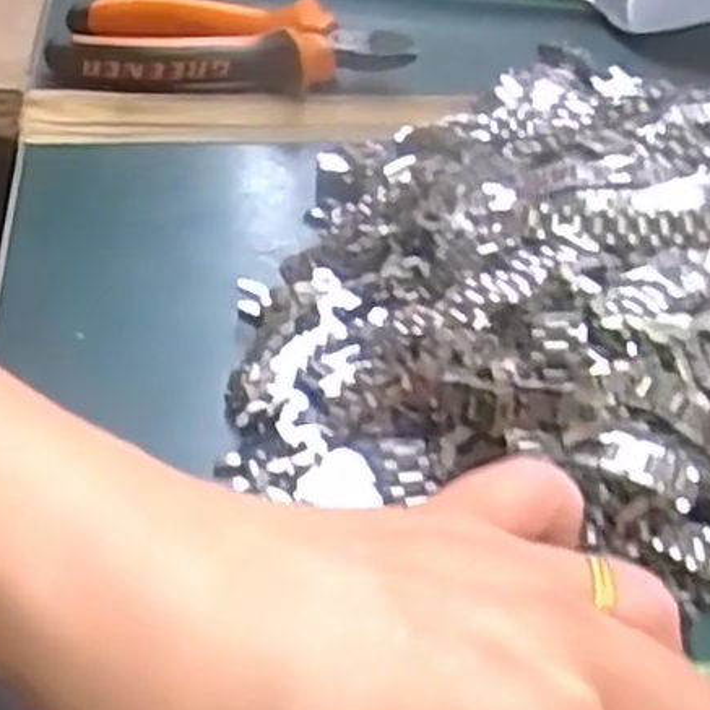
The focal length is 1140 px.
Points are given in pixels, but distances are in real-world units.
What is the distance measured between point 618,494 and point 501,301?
6.5 cm

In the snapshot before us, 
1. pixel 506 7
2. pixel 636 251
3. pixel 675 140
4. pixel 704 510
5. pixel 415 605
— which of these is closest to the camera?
pixel 415 605

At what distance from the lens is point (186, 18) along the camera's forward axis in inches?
19.00

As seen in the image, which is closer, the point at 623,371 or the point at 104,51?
the point at 623,371

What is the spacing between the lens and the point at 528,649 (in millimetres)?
185

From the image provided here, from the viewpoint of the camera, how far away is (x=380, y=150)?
1.401ft

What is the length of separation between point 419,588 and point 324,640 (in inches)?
0.79

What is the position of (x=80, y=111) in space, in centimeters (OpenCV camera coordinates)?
(-11.2, -9.9, 45.6)

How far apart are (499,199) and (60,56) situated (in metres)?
0.201

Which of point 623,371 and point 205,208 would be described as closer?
point 623,371

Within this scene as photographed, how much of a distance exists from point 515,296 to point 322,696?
18.1 cm

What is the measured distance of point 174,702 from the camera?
174mm

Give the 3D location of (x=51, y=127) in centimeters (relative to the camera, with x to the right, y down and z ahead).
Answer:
(-12.2, -9.1, 44.9)

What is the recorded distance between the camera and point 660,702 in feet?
0.679

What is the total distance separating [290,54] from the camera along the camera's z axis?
0.468m

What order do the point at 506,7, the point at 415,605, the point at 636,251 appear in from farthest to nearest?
the point at 506,7, the point at 636,251, the point at 415,605

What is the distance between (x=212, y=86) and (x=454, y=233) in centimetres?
15.6

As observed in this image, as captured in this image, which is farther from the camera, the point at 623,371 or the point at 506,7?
the point at 506,7

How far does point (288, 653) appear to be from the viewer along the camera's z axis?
178mm

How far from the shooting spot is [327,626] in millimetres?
182

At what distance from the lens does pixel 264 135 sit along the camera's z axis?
1.492 feet

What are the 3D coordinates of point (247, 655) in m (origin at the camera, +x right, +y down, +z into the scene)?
(-0.017, 0.046, 0.177)
